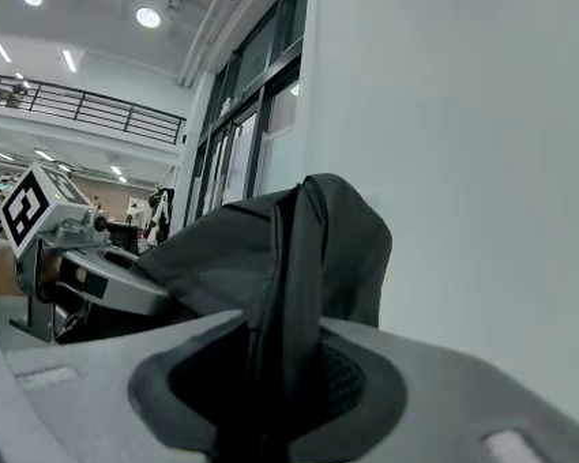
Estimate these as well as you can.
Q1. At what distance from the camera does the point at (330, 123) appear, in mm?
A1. Close to 778 millimeters.

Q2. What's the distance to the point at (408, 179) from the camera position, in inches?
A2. Somewhere near 21.3 inches.

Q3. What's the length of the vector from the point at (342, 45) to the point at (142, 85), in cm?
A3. About 566.2 centimeters.

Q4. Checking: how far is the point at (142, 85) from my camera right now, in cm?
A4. That's 366.0 centimeters.

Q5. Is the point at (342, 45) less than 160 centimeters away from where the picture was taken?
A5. Yes.

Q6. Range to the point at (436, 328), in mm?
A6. Close to 439 millimeters.

